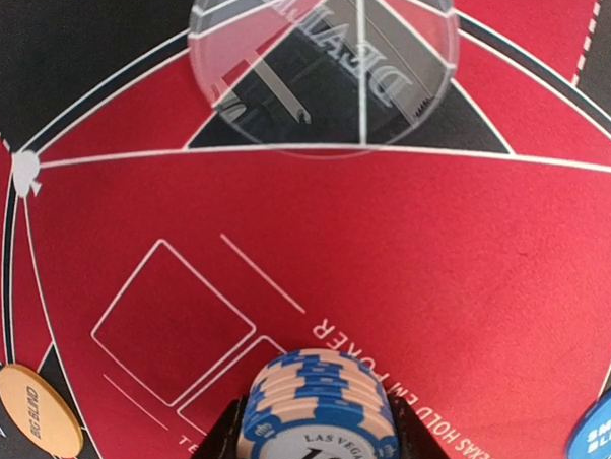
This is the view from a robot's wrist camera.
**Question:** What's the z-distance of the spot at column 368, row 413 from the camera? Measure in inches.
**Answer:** It's about 2.6 in away.

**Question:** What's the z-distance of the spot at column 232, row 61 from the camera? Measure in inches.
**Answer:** It's about 2.9 in away.

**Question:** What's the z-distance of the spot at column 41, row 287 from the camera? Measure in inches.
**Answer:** It's about 3.6 in away.

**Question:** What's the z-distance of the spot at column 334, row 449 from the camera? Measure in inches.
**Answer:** It's about 2.7 in away.

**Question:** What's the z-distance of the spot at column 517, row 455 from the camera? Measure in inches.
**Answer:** It's about 3.7 in away.

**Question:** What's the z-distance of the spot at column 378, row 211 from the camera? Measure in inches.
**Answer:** It's about 3.2 in away.

